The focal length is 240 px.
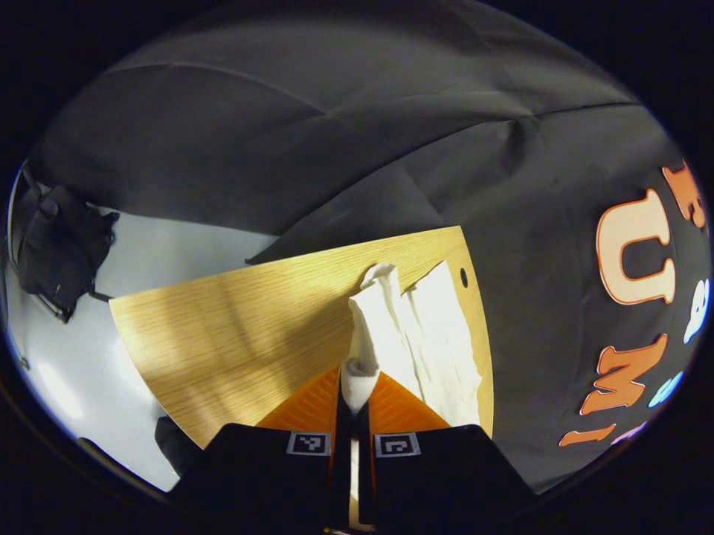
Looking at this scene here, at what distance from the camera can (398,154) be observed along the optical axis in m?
0.536

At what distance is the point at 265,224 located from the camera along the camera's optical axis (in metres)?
0.849

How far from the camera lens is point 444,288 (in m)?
0.432

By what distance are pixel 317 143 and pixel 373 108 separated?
158mm

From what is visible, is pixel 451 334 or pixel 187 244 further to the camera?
pixel 187 244

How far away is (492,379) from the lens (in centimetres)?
69.4

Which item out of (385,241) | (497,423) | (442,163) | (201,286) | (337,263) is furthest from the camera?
(497,423)

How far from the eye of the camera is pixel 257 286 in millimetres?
168

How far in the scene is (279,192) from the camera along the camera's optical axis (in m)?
0.646

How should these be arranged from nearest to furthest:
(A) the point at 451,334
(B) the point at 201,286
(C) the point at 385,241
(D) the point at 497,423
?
(B) the point at 201,286 < (C) the point at 385,241 < (A) the point at 451,334 < (D) the point at 497,423

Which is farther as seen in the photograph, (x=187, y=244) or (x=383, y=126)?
(x=187, y=244)

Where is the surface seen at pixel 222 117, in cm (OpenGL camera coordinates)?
(-25.2, 32.8, -31.1)

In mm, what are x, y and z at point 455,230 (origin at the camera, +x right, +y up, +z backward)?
(286, 122, -643)

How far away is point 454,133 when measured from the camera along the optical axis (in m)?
0.456

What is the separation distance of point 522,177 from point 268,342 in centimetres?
70.2

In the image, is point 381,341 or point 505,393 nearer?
point 381,341

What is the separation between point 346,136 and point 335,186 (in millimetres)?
220

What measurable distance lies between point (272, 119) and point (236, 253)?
0.628 m

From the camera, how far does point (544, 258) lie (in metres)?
0.540

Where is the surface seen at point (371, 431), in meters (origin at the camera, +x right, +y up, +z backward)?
(0.006, -0.067, -0.067)

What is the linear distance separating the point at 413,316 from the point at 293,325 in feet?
0.610

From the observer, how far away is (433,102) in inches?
14.12

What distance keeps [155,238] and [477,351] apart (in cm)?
110.2
